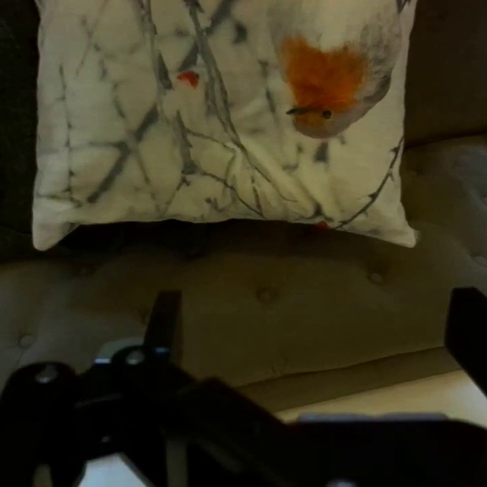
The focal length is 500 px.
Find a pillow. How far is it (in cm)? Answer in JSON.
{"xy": [222, 102], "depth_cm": 50.9}
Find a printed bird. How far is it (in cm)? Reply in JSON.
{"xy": [337, 36], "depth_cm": 48.6}
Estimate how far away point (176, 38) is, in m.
0.466
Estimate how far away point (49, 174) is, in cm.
52.5
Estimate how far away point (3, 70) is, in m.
0.555
